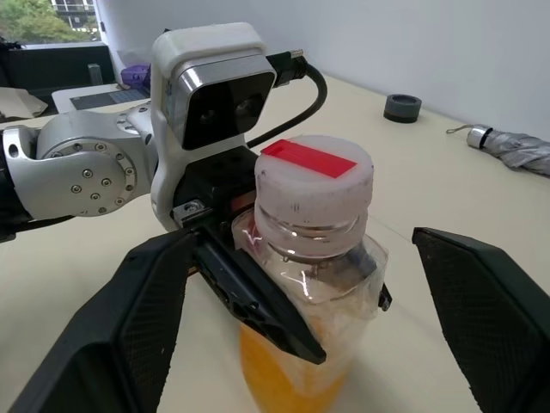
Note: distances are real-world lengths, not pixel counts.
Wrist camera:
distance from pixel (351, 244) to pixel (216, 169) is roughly 3.4 in
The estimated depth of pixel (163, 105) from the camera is 6.1 in.
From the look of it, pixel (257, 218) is 5.1 in from the camera.
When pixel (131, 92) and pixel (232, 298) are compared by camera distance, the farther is pixel (131, 92).
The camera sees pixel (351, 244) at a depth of 4.8 in.
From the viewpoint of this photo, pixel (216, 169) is 7.0 in away.
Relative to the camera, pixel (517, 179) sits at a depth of 18.7 in.
